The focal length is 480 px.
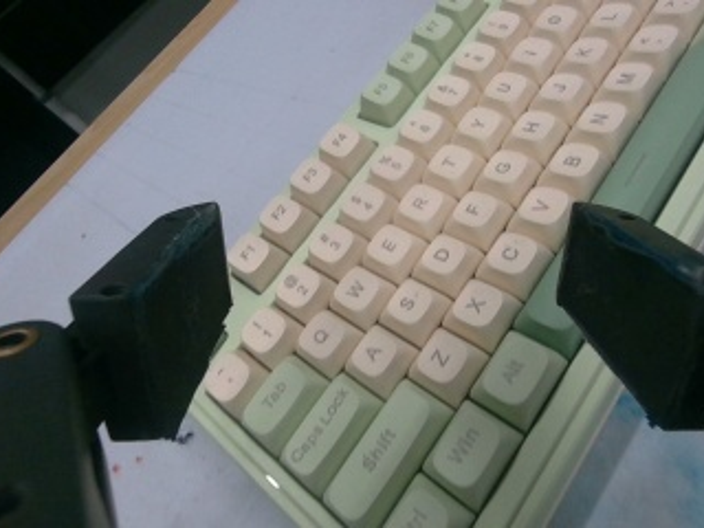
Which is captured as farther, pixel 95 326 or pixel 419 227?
pixel 419 227

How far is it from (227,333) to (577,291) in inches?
4.83

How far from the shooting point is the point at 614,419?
0.439 feet

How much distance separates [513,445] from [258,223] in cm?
12.2

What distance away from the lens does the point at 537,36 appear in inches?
7.24

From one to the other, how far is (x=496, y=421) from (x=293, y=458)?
58 mm

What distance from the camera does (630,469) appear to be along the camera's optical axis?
12.6cm

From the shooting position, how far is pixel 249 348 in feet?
0.529

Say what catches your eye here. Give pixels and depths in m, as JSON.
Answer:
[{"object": "letter keys", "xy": [421, 265], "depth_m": 0.153}]

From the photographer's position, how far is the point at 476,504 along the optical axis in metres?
0.117

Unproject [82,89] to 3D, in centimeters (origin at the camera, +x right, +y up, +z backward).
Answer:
(-79.8, 51.9, -143.9)

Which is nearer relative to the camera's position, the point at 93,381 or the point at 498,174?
the point at 93,381

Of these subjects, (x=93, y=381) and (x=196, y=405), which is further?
(x=196, y=405)

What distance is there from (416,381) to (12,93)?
1.623 m

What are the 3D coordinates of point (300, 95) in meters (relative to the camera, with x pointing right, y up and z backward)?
(-0.031, 0.102, -0.289)

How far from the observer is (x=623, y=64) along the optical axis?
16.0 cm

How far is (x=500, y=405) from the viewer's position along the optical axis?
12.3 cm

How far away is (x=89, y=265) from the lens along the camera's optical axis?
291mm
